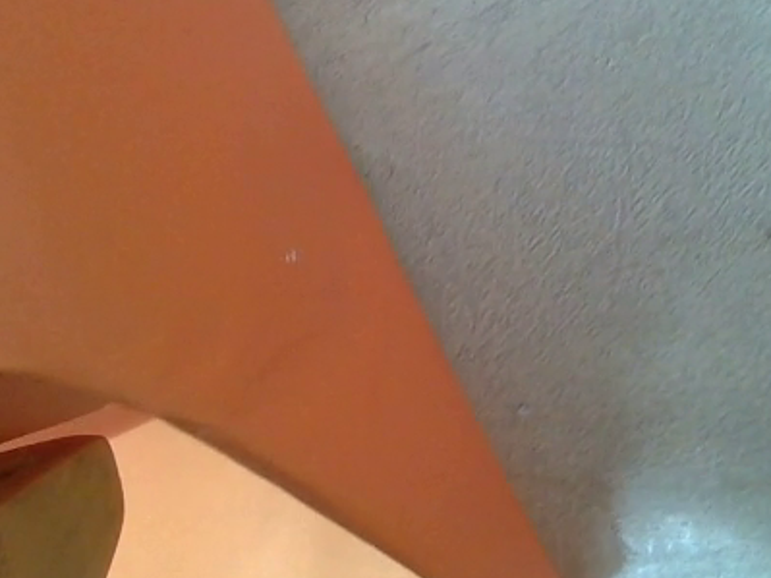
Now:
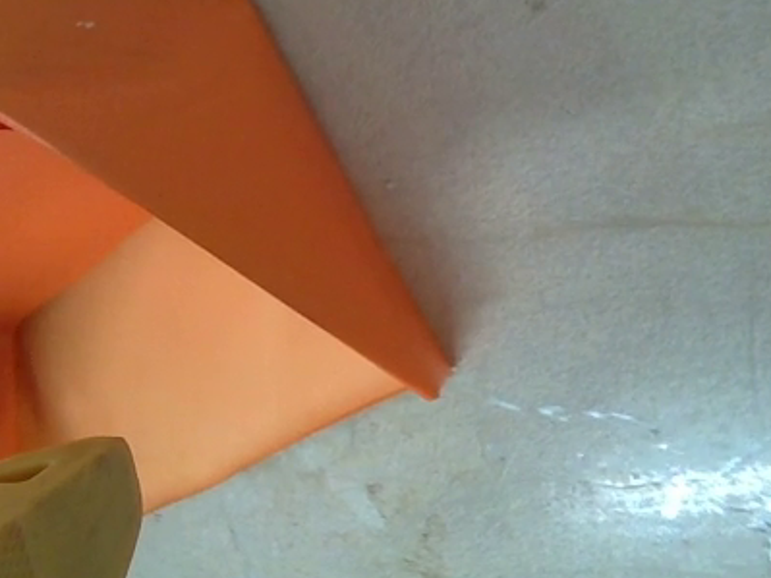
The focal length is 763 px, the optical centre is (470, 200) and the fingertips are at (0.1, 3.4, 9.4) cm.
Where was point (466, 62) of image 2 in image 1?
[665, 281]
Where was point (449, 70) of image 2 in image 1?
[638, 287]
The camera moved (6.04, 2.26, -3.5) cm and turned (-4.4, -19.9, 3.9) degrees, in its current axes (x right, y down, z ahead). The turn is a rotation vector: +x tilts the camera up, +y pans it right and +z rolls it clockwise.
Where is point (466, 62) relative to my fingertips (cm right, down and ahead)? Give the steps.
Match in image 1: (665, 281)
Lens distortion: small
Corrected for the turn = (665, 281) rotated by (4.4, 19.9, -3.9) degrees = (991, 205)
Parallax in x = 991 - 466 = 525 px
Pixels from centre = 991 - 470 = 521 px
Depth = (focal length * move right - pixels from centre * move ahead) / parallax = (763 * 6.04 - 521 * (-3.5)) / 525 = (4608.52 - (-1823.5)) / 525 = 6432.02 / 525 = 12.3 cm
Right of the camera = (x - centre x) * depth / focal length = (466 - 470) * 12.3 / 763 = -0.1 cm
Down from the camera = (y - centre y) * depth / focal length = (62 - 200) * 12.3 / 763 = -2.2 cm
From the fingertips = (right, down, depth) - fingertips = (-0.1, -2.2, 12.3) - (0.1, 3.4, 9.4) = (-0.2, -5.6, 2.9) cm
If I closed now, would that point be between the fingertips? no
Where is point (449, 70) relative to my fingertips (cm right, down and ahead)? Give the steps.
Match in image 1: (638, 287)
Lens distortion: small
Corrected for the turn = (638, 287) rotated by (4.4, 19.9, -3.9) degrees = (955, 213)
Parallax in x = 955 - 449 = 506 px
Pixels from centre = 955 - 470 = 485 px
Depth = (focal length * move right - pixels from centre * move ahead) / parallax = (763 * 6.04 - 485 * (-3.5)) / 506 = (4608.52 - (-1697.5)) / 506 = 6306.02 / 506 = 12.5 cm
Right of the camera = (x - centre x) * depth / focal length = (449 - 470) * 12.5 / 763 = -0.3 cm
Down from the camera = (y - centre y) * depth / focal length = (70 - 200) * 12.5 / 763 = -2.1 cm
From the fingertips = (right, down, depth) - fingertips = (-0.3, -2.1, 12.5) - (0.1, 3.4, 9.4) = (-0.4, -5.5, 3.1) cm
If I closed now, would that point be between the fingertips? no
